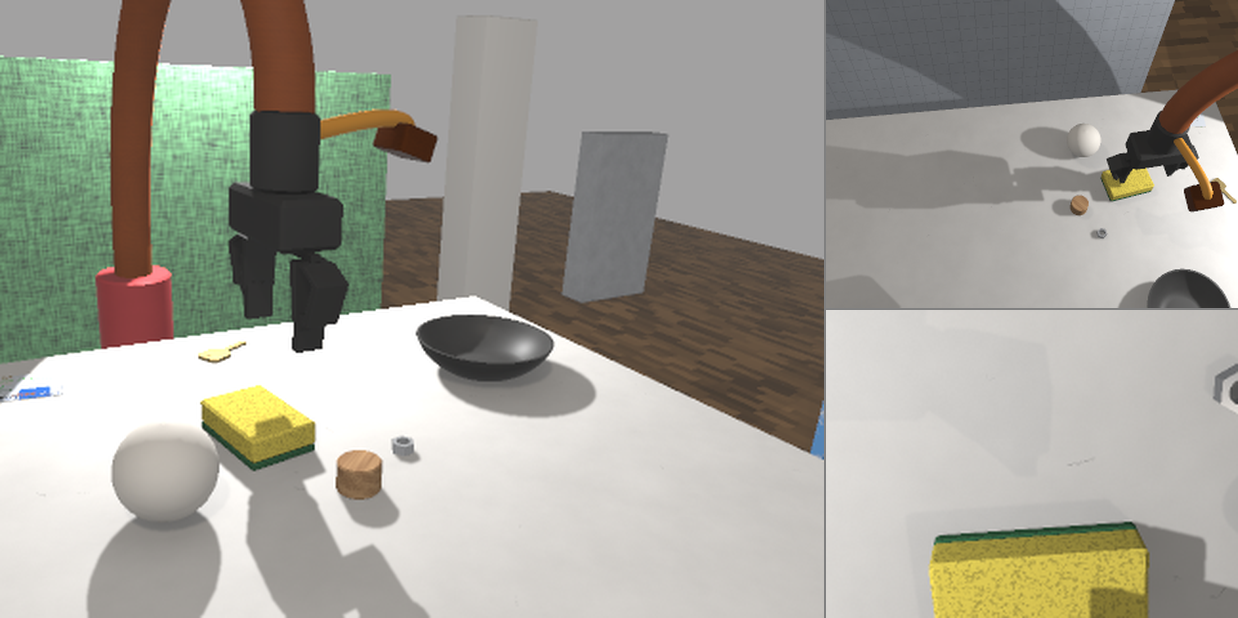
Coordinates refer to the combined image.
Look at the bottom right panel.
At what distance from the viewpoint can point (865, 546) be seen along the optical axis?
0.241m

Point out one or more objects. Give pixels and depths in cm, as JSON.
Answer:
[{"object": "sponge", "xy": [1040, 599], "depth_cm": 22.6}]

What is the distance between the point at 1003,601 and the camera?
22.5cm

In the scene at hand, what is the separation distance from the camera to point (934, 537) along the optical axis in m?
0.242

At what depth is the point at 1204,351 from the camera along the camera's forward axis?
0.720 ft
